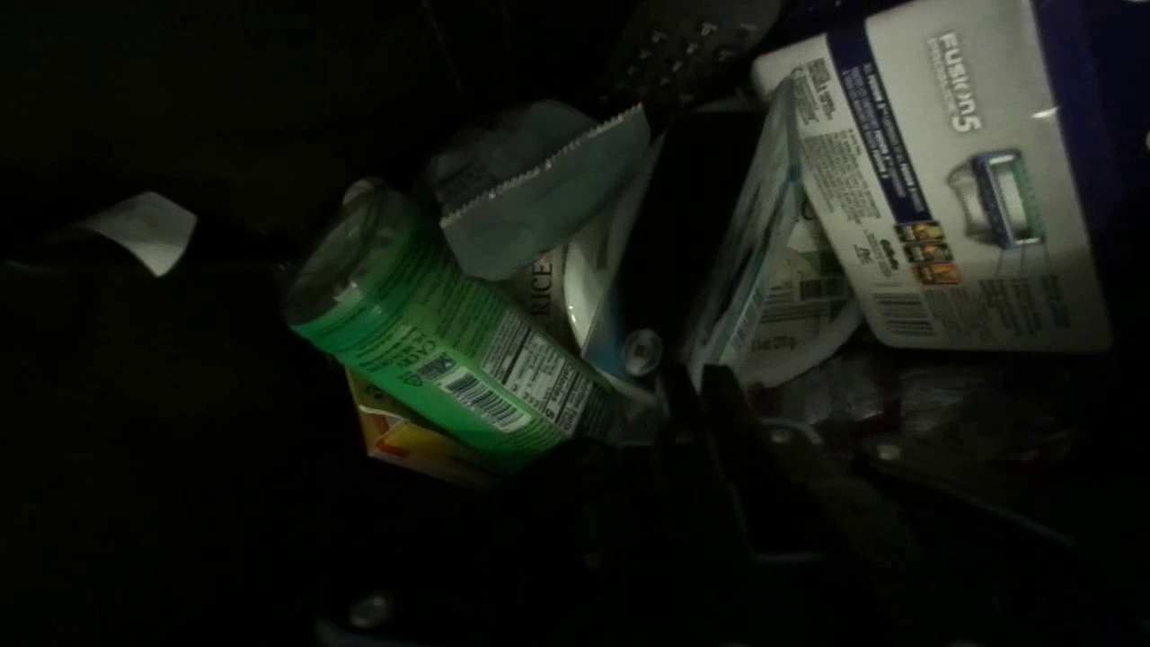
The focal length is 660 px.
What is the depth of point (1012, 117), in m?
0.19
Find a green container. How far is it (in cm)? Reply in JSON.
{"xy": [413, 322], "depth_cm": 24.9}
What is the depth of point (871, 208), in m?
0.23
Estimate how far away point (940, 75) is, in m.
0.19
